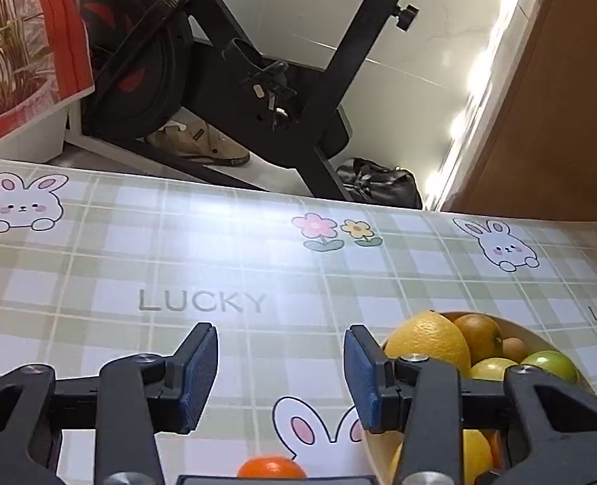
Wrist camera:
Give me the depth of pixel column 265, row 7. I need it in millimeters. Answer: 1214mm
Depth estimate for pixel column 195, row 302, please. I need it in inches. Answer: 13.6in
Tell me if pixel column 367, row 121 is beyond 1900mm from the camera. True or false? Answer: False
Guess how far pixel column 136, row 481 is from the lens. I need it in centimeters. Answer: 6.2cm
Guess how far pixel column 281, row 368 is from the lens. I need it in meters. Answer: 0.318m
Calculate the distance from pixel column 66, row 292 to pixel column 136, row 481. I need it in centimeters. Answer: 29.3cm
